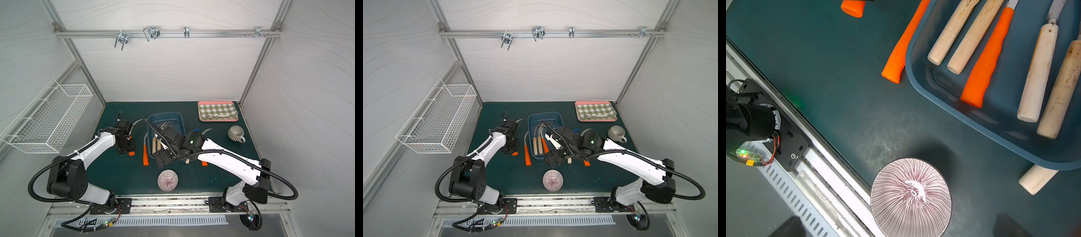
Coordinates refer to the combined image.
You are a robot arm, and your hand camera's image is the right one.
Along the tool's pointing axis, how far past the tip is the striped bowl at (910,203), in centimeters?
15.7 centimeters

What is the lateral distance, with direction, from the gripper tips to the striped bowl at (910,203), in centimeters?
right by 2.6 centimeters

